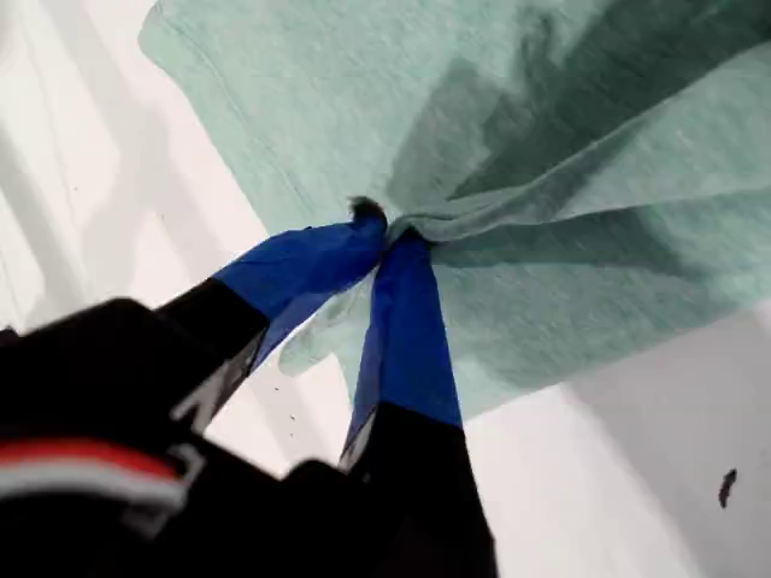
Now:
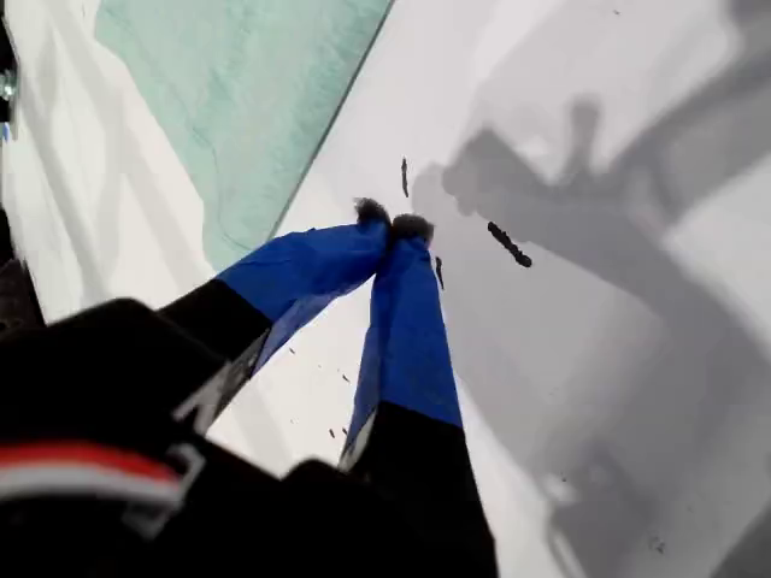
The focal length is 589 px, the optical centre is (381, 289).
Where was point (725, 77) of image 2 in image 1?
out of view
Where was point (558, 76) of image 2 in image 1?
out of view
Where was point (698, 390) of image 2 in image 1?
out of view
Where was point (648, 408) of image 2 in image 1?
out of view
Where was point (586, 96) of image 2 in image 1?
out of view
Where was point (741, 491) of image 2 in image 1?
out of view
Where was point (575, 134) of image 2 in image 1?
out of view
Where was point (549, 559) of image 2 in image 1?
out of view
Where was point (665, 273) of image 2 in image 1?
out of view
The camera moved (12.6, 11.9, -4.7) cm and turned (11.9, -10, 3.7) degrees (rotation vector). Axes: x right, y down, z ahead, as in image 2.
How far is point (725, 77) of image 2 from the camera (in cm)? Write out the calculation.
Same point in image 1: out of view, so can't triangulate
Estimated depth ≈ 12.4 cm
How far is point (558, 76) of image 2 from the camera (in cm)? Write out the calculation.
Same point in image 1: out of view, so can't triangulate
Estimated depth ≈ 15.1 cm
